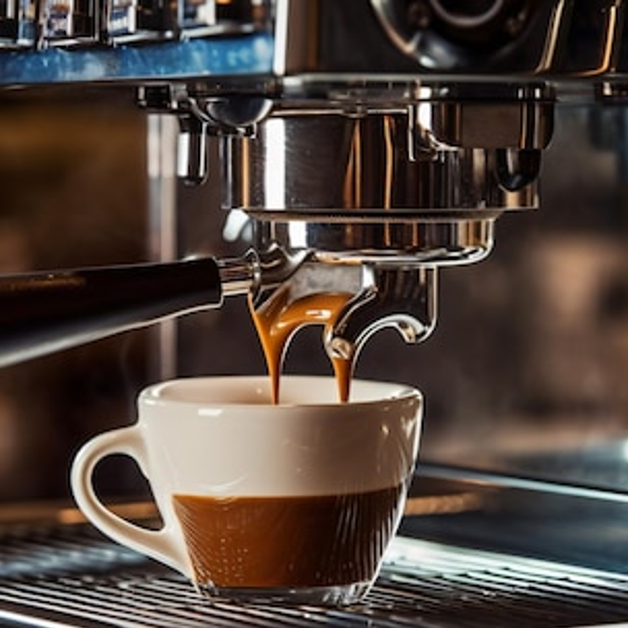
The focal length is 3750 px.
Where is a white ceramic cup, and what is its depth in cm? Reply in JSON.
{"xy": [267, 484], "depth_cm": 112.5}
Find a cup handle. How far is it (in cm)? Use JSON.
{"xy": [112, 521], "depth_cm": 117.0}
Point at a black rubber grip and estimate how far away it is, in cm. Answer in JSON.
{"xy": [67, 308], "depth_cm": 107.1}
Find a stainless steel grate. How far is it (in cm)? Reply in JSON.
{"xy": [184, 616], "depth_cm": 110.9}
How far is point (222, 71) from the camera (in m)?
1.078
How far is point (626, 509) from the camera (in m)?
1.221
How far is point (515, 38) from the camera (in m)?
1.072
